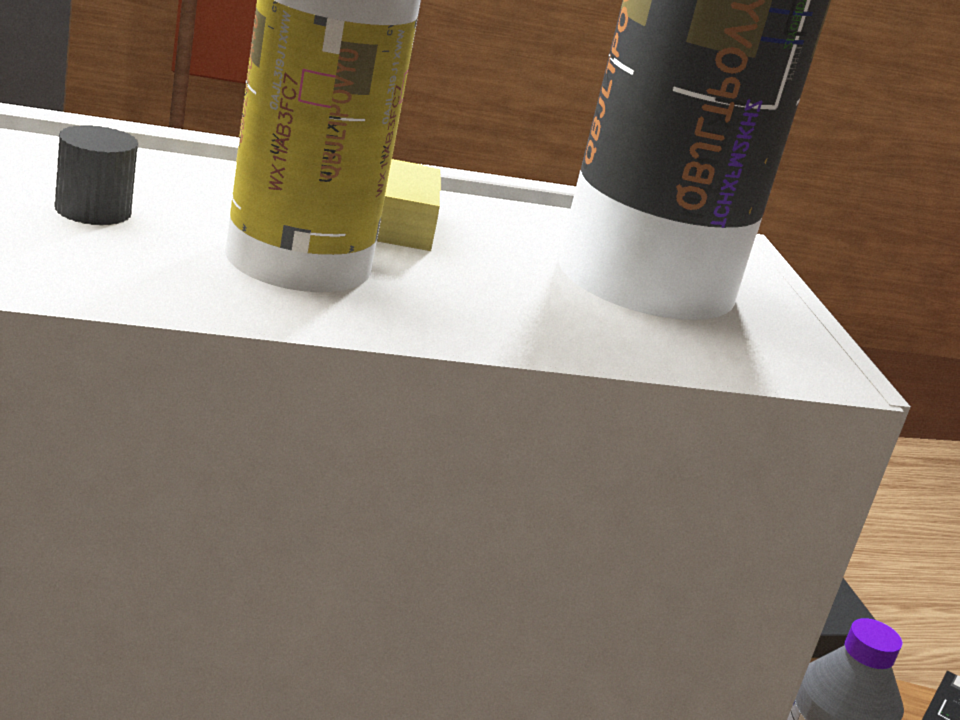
How far away does the spot at pixel (588, 85) sit from the point where this was shot, in millimetres? Leave out the unit.
3316
closer one? the spot at pixel (861, 221) / the spot at pixel (448, 345)
spot at pixel (448, 345)
Let me know the depth of the spot at pixel (863, 614). Measure in millimetres. Leave out the unit.
1031
depth from camera for the cap near (95, 174)
Measure in millimetres. Leave out the unit.
494
